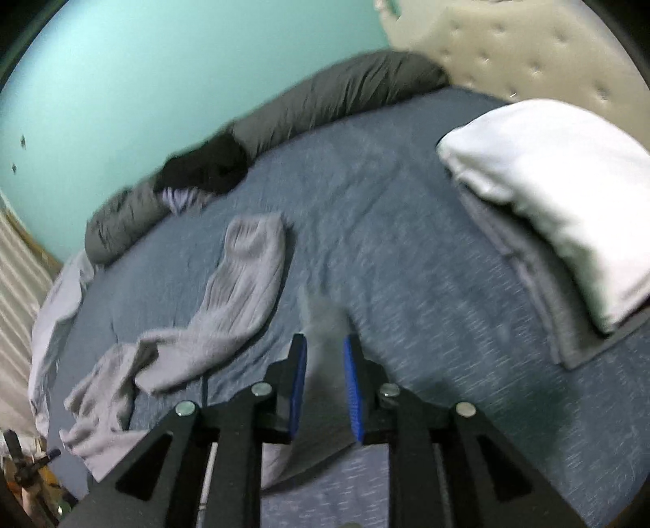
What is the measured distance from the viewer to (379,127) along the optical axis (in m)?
0.584

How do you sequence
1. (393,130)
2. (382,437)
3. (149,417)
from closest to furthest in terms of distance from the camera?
(382,437) < (149,417) < (393,130)

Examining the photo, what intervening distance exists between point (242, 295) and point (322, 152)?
1.505 feet

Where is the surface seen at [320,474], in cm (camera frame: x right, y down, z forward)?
(-0.4, 18.6, 18.4)

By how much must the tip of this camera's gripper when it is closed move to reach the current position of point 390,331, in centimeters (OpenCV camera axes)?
(7.1, 2.1, 13.4)

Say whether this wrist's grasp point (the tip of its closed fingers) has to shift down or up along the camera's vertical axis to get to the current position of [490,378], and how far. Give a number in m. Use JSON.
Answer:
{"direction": "down", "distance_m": 0.058}

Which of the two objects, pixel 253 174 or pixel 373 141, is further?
pixel 253 174

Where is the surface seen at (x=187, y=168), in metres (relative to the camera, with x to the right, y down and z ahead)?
(-0.481, -0.388, 0.718)

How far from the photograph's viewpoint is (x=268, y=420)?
7.0cm

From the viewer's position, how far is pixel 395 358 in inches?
9.53

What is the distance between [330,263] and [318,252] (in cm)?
3.5

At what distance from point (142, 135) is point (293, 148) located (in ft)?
2.914

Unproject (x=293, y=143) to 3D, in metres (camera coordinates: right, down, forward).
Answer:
(-0.100, -0.436, 0.719)

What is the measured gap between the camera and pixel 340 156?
22.15 inches

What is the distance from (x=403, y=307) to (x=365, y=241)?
4.92 inches

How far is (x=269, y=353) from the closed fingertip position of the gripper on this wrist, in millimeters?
202

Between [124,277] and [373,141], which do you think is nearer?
[373,141]

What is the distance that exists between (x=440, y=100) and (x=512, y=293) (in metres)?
0.654

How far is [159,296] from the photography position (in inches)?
19.89

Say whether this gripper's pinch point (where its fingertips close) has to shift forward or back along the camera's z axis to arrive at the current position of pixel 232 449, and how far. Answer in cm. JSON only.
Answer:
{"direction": "back", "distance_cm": 7.7}

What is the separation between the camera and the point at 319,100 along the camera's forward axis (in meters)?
0.650

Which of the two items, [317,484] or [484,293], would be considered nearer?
[317,484]

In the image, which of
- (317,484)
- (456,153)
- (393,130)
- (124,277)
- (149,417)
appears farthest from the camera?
(124,277)

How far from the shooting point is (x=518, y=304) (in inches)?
8.28

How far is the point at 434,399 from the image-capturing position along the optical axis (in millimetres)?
200

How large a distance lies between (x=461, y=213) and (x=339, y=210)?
20.5cm

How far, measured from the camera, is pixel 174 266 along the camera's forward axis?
561mm
